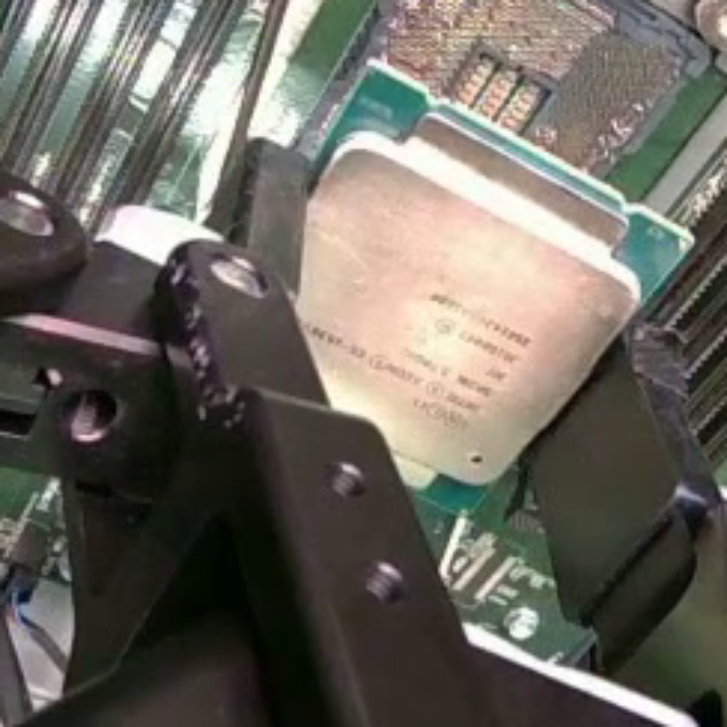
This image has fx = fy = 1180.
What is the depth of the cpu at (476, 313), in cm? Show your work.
Physical size ≈ 4.2 cm
Endpoints: (308, 206), (582, 381)
Size in the image = √((582 − 308)² + (381 − 206)²) = 325 px
Distance = focal length × physical size ÷ size in the image = 1180 × 4.2 ÷ 325 = 15.2 cm
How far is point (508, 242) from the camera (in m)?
0.140
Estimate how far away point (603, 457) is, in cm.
14.3
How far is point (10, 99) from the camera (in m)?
0.198
